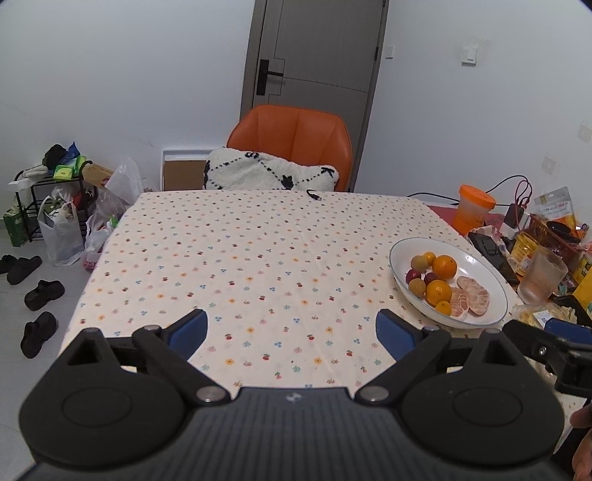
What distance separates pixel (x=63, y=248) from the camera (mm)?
1240 mm
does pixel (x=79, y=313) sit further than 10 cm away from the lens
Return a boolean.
True
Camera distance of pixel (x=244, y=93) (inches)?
60.7 in
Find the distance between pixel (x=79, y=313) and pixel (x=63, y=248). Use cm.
150.3 cm
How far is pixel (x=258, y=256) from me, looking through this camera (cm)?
41.3 cm
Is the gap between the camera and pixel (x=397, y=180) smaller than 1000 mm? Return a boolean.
False
